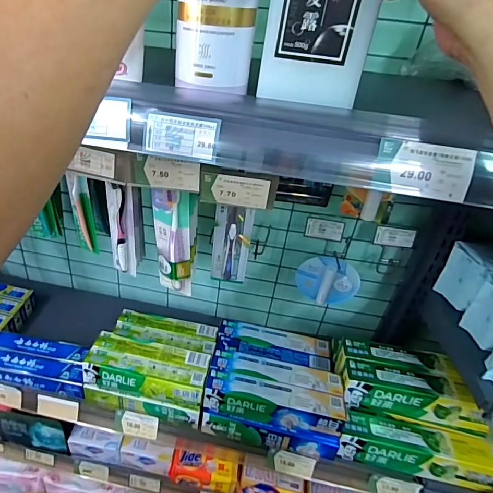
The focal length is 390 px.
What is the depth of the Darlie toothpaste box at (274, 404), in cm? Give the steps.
Opposite edges: (204, 390), (345, 421)
Actual size ≈ 21.3 cm
Apparent size = √((345 - 204)² + (421 - 390)²) = 144 px
Depth = focal length · actual size / apparent size = 390 · 21.3 / 144 = 57.7 cm
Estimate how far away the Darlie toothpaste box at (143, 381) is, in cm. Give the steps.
Opposite edges: (82, 364), (202, 392)
Actual size ≈ 18.7 cm
Apparent size = √((202 - 82)² + (392 - 364)²) = 123 px
Depth = focal length · actual size / apparent size = 390 · 18.7 / 123 = 59.3 cm
